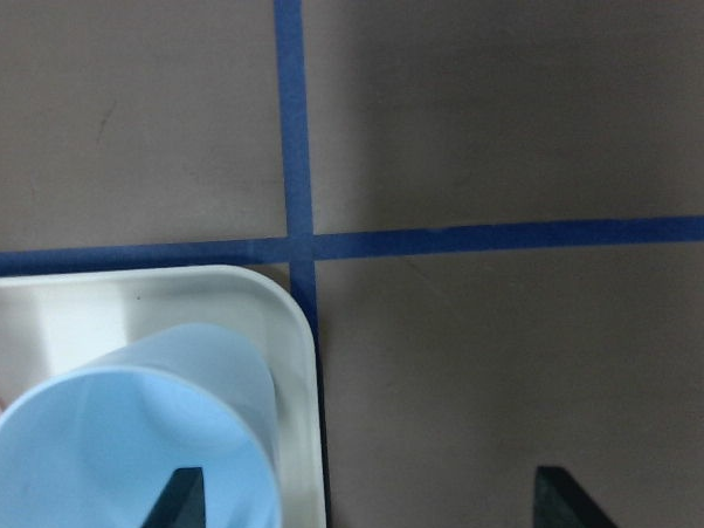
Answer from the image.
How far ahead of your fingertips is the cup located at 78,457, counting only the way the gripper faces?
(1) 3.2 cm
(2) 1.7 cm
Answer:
2
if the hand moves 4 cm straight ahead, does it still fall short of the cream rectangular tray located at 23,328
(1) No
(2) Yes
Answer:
2
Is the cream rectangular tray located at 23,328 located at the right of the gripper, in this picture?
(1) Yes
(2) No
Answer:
2
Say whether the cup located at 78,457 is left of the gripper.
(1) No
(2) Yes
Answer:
2
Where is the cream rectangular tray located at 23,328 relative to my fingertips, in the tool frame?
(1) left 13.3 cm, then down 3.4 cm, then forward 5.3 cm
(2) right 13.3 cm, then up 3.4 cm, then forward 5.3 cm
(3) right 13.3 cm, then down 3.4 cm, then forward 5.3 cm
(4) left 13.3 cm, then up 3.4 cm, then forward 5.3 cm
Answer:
4
